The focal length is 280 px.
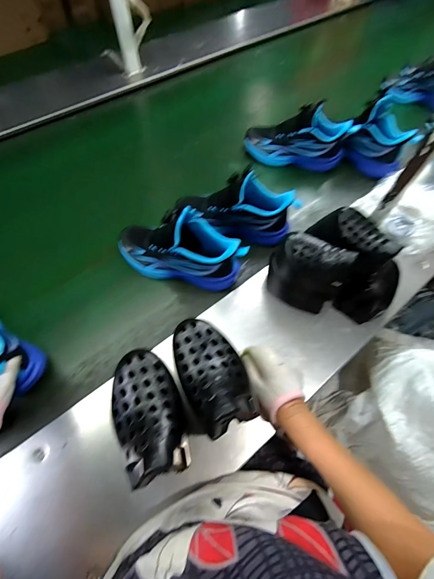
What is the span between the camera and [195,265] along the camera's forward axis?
525mm

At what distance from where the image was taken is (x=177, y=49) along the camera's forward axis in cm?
110.4

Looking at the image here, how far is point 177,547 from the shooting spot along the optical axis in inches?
10.88

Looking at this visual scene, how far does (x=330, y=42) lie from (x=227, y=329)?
5.631 ft

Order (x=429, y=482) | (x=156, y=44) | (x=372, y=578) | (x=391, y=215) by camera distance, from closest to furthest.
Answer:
(x=372, y=578)
(x=429, y=482)
(x=391, y=215)
(x=156, y=44)

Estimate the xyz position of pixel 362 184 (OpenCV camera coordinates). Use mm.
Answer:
(394, -284, 755)

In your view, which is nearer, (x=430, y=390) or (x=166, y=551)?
(x=166, y=551)

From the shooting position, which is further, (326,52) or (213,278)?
(326,52)

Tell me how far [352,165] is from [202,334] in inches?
28.35

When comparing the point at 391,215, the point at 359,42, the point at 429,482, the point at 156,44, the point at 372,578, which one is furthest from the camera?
the point at 359,42

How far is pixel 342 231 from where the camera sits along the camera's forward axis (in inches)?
18.48

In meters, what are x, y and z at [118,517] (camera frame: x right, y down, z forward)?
(-0.141, 0.327, 0.398)

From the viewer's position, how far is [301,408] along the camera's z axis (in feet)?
1.41

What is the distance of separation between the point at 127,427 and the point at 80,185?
3.085 ft

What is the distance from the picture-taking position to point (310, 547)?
0.25 metres

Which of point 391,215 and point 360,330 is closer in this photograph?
point 360,330

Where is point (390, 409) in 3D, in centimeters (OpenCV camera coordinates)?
(33.6, 23.3, 53.8)

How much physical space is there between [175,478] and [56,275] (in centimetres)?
83.5

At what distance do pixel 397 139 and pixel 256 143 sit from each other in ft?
1.14

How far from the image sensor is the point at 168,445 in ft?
0.95

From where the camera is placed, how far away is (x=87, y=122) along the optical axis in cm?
94.0

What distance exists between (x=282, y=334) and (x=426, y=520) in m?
0.43

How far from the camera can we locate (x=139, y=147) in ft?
3.59
